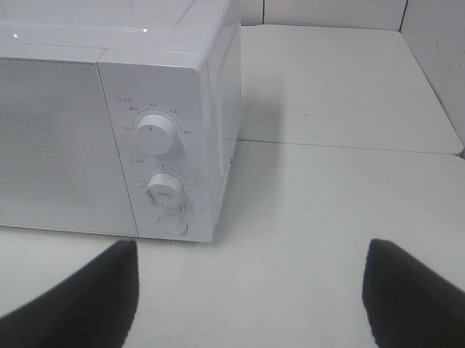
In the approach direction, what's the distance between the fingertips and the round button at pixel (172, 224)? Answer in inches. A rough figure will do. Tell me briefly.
12 inches along the approach axis.

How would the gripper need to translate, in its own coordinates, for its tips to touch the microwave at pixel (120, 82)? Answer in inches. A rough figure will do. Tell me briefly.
Roughly 4 inches left, 1 inch up and 10 inches forward.

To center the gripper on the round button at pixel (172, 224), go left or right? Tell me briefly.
Left, that's it.

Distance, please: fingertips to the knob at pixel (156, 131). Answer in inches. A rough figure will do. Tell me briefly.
That's about 11 inches.

